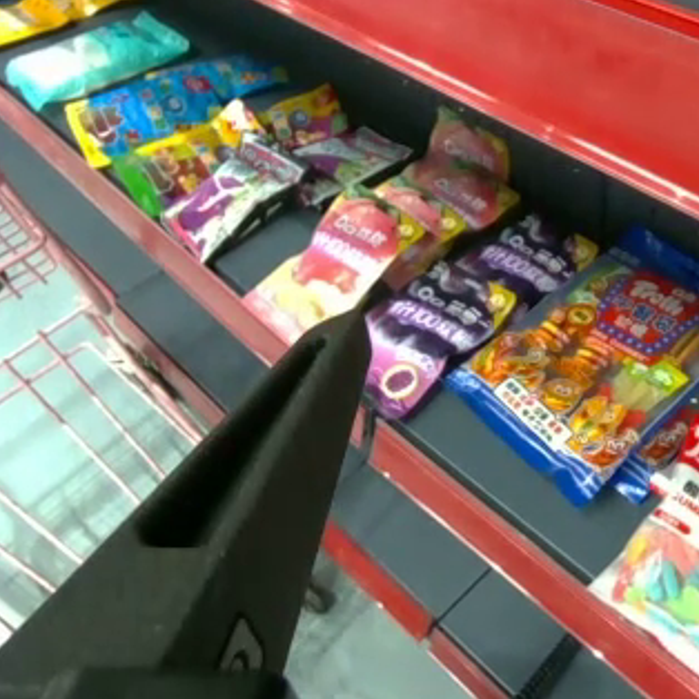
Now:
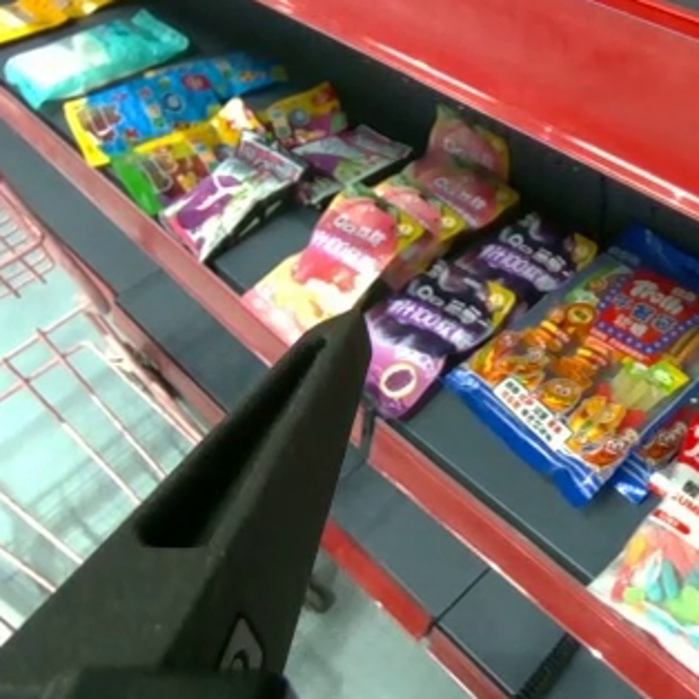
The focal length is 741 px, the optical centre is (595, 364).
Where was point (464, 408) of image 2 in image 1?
[465, 408]
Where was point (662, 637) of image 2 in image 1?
[663, 637]
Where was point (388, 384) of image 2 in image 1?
[389, 384]
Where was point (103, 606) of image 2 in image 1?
on the gripper
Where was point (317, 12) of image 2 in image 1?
[318, 12]
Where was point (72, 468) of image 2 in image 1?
[73, 469]
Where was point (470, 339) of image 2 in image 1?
[471, 340]
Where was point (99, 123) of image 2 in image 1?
[100, 125]
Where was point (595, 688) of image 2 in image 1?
[596, 688]
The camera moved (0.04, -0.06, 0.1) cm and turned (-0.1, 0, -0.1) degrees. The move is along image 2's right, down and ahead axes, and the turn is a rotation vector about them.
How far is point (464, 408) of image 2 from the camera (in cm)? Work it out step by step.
Match in image 1: (465, 408)
Lens distortion: small
Corrected for the turn = (465, 408) rotated by (0.1, 0, 0.1) degrees = (465, 406)
Shift in y = 406 - 408 = -2 px, too small to triangulate
Estimated depth ≈ 60.8 cm
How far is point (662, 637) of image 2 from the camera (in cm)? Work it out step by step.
Match in image 1: (663, 637)
Lens distortion: small
Corrected for the turn = (663, 637) rotated by (0.1, 0, 0.1) degrees = (662, 636)
Shift in y = 636 - 637 = -1 px, too small to triangulate
Estimated depth ≈ 49.1 cm
